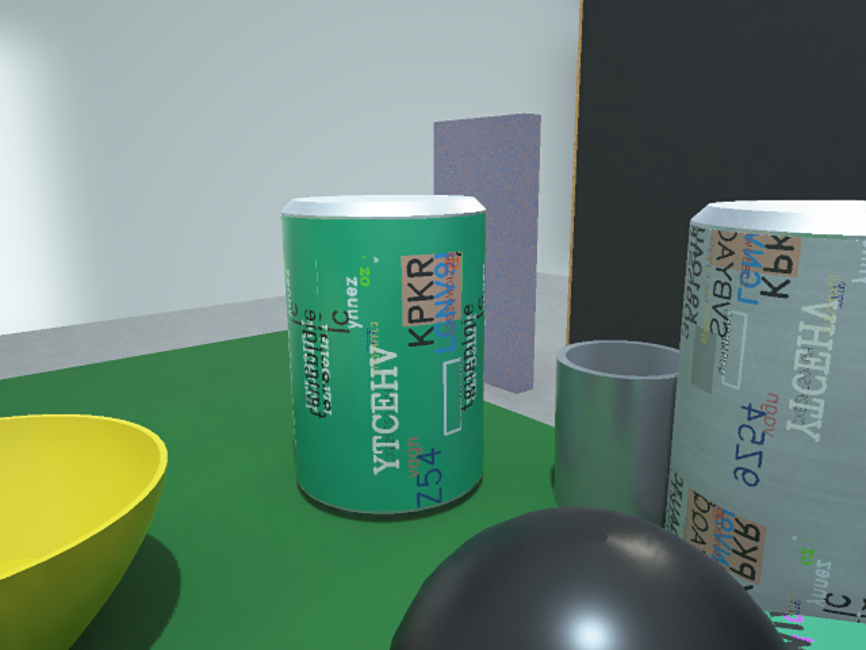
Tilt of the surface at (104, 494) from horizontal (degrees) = 60
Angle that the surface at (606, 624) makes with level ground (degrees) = 23
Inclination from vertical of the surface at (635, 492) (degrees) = 2
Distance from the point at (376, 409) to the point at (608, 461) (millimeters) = 78
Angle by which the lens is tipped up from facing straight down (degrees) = 77
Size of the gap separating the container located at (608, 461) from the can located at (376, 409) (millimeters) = 27
